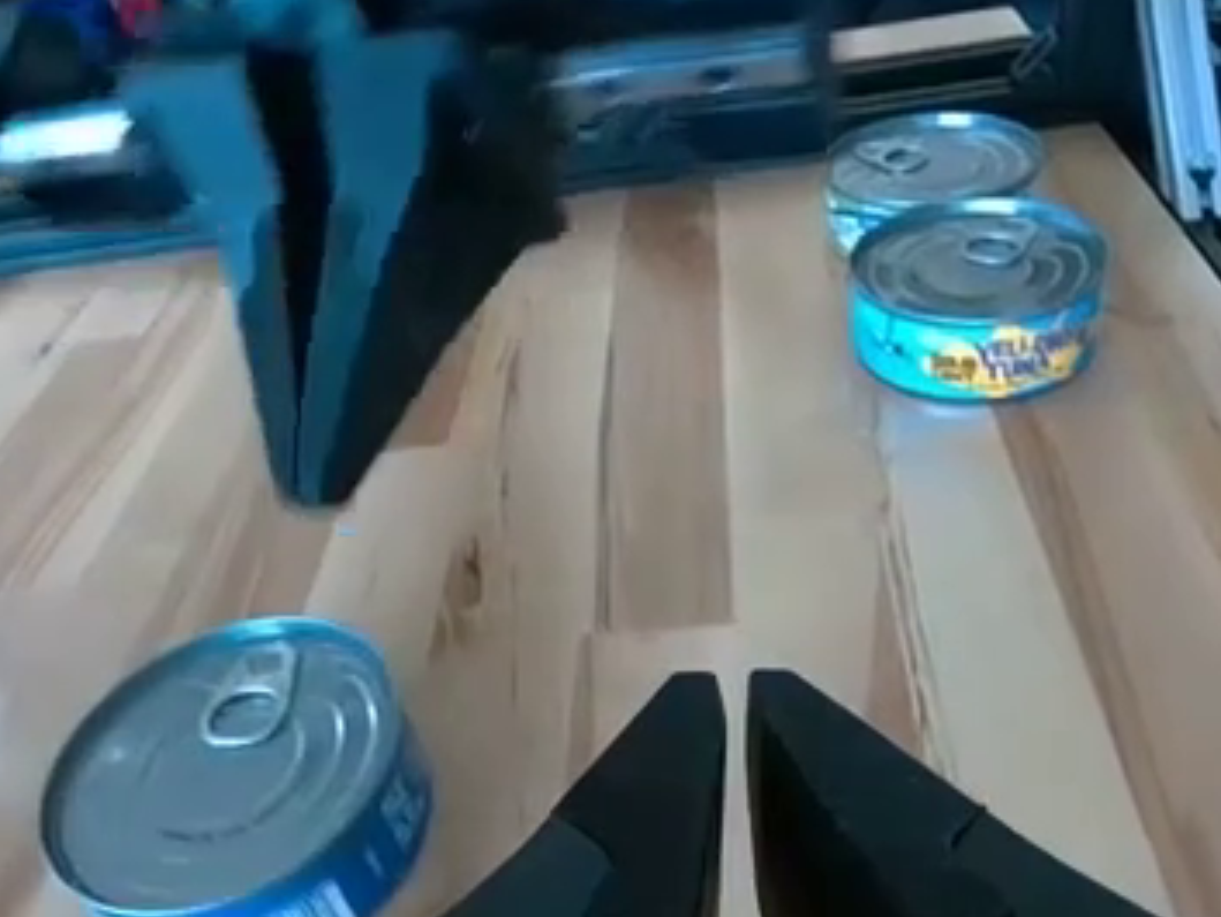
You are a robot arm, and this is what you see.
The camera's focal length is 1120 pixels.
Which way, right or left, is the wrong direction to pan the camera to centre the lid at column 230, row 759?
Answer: Right
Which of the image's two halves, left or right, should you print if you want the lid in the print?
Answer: Left
